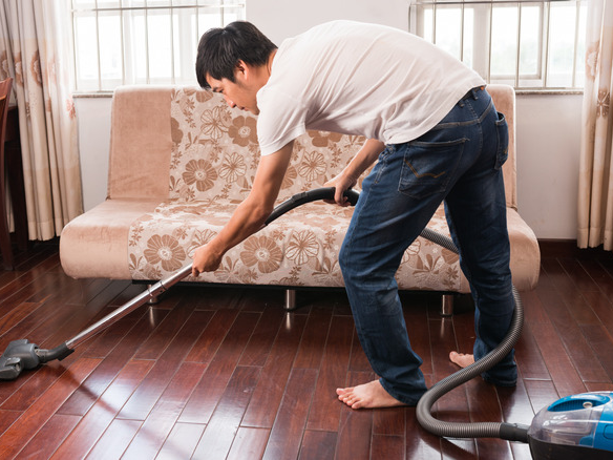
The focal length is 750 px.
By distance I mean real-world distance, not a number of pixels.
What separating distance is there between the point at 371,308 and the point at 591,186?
1908mm

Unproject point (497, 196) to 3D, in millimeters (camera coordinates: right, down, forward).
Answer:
(492, -86, 1968)

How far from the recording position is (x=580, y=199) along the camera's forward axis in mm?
3350

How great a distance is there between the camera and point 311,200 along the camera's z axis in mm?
2133

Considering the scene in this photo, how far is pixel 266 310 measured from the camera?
2.84m

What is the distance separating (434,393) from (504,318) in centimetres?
30

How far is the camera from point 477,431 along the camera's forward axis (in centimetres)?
180

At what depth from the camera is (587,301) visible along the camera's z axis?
9.57 feet

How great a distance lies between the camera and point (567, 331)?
262cm

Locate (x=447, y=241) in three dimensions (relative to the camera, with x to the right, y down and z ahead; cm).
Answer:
(42, 3, 226)

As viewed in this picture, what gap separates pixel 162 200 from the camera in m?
3.17

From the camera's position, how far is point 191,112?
10.5 feet

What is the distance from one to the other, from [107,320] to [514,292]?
1.20 m

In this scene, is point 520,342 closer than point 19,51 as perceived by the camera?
Yes

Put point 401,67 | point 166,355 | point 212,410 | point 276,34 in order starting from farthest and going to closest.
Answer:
point 276,34, point 166,355, point 212,410, point 401,67

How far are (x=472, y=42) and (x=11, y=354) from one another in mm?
2367

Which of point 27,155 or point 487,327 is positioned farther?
point 27,155

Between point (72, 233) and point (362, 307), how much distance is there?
1357mm

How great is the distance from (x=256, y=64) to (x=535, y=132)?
2.09 metres

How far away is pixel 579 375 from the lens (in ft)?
7.39

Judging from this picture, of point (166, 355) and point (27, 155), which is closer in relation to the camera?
point (166, 355)

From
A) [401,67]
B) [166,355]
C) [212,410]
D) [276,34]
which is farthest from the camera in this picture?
[276,34]

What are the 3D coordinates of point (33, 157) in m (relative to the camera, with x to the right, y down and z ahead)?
(-1.29, -0.34, 3.50)
